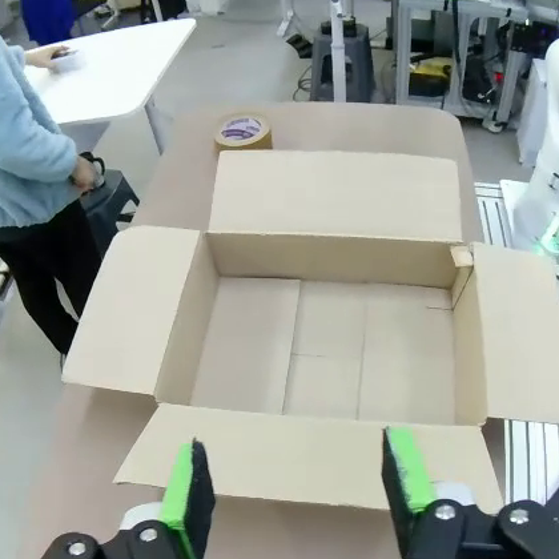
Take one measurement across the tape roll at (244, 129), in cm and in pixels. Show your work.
True span ≈ 10.3 cm
Edge pixels: (215, 133), (270, 130)
Span in the image = sqrt((270 - 215)^2 + (133 - 130)^2) = 55 px
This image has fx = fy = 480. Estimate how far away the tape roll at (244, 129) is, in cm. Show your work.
Depth = focal length * true span / span in the image = 480 * 10.3 / 55 = 89.9 cm
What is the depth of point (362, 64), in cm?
218.4
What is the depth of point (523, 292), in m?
0.53
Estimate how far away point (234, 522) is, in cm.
52.9
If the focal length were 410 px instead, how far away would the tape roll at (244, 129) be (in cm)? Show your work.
Depth = focal length * true span / span in the image = 410 * 10.3 / 55 = 76.8 cm
